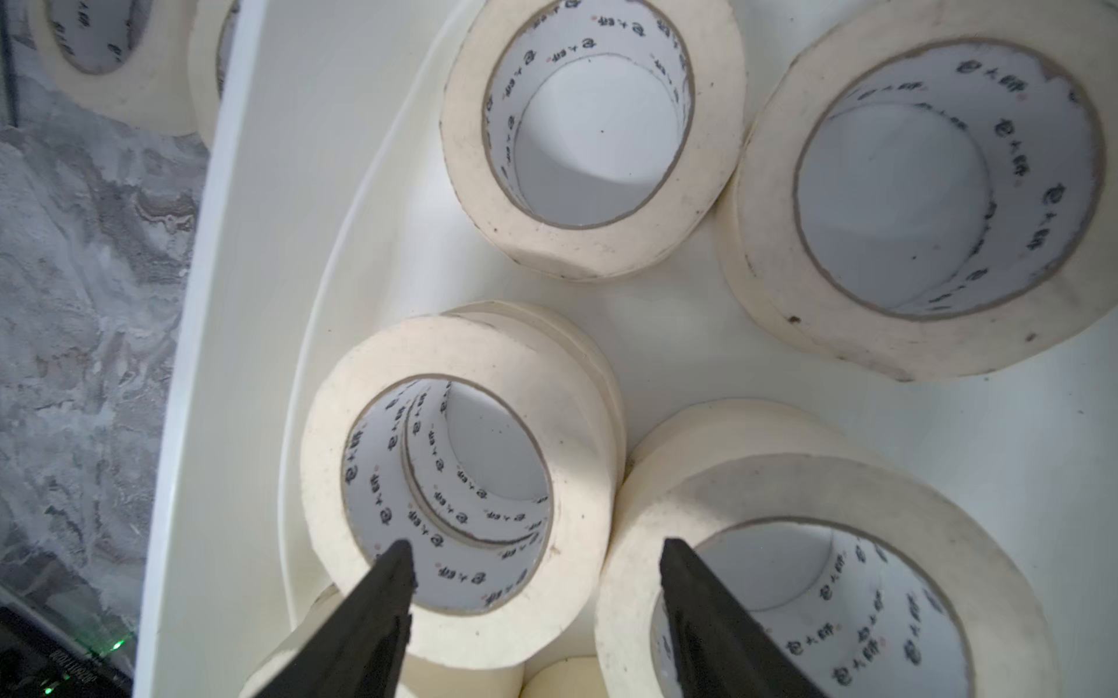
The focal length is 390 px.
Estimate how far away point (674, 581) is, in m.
0.09
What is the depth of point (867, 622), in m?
0.15
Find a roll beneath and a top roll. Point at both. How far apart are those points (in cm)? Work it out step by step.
Roll beneath: pixel (510, 551), depth ≈ 16.4 cm
Top roll: pixel (681, 37), depth ≈ 14.2 cm
Difference across the image ≈ 19.6 cm
Depth difference = 16.4 - 14.2 = 2.2 cm
Distance = √(difference across the image² + depth difference²) = √(19.6² + 2.2²) = 19.7 cm
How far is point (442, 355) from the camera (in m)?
0.14
